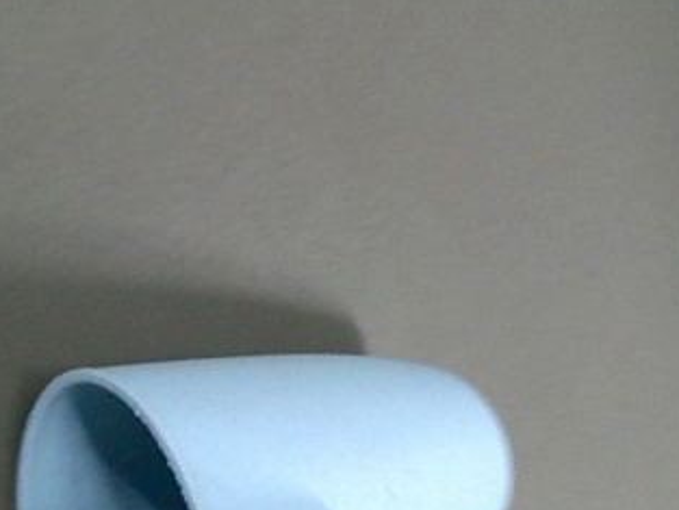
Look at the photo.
distance camera the cup at (324, 463) -> 0.157 m.
Between the spot at (638, 233) and the spot at (450, 122), what's closest to the camera? -> The spot at (450, 122).
What's the z-distance of the spot at (109, 354) from the camera? -> 0.202 m.
distance the cup at (324, 463) and the spot at (638, 233) -> 0.187 m.
How far is the spot at (66, 324) located from the spot at (304, 155)? -> 0.073 m.
Estimate the camera's range to the spot at (87, 166). -> 0.189 m.
Determine whether the spot at (439, 126) is positioned at a distance of less than 0.1 m from the camera. Write 1 for yes and 0 for no. -> 0
depth of the spot at (304, 155) -> 0.220 m.
